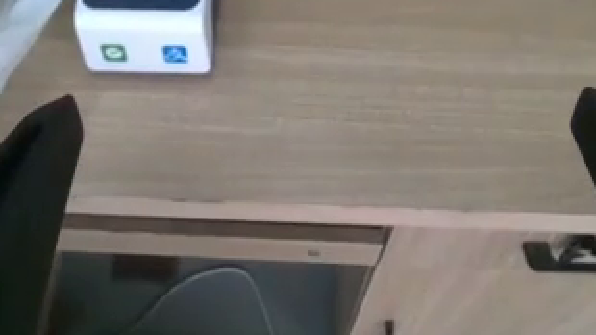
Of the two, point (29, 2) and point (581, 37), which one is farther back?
Point (581, 37).
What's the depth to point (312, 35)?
49.4 centimetres.
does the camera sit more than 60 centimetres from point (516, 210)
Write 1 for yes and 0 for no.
0
